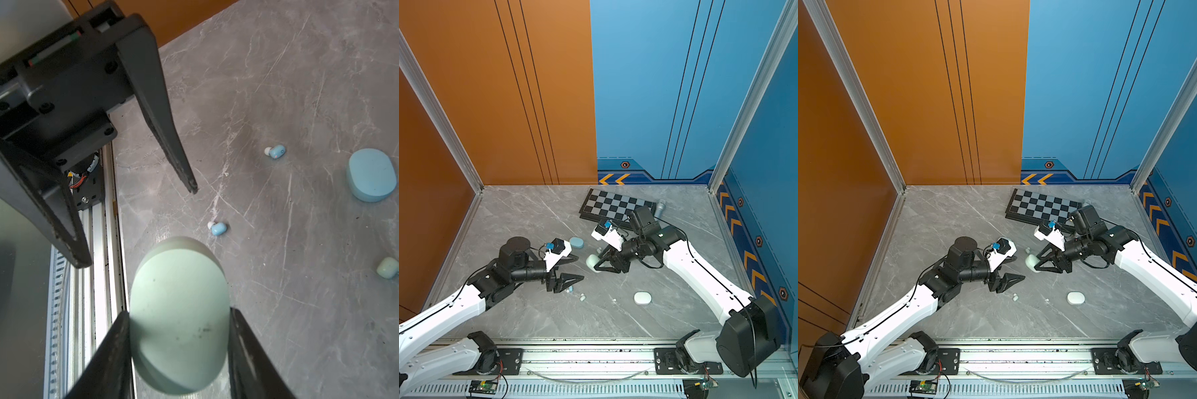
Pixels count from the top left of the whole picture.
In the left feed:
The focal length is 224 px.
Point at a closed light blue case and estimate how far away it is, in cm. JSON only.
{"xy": [371, 180], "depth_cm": 25.4}
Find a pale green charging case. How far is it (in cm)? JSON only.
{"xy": [180, 303], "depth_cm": 8.5}
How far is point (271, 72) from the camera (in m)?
0.40
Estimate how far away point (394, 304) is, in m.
0.23
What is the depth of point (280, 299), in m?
0.26
